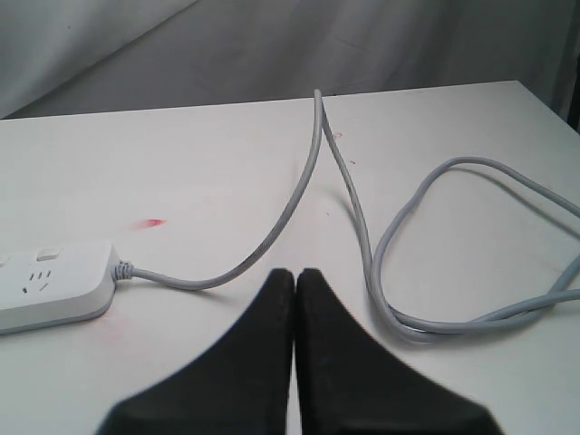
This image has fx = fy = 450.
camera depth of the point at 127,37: 88.1cm
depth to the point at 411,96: 65.7cm
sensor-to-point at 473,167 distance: 48.9cm
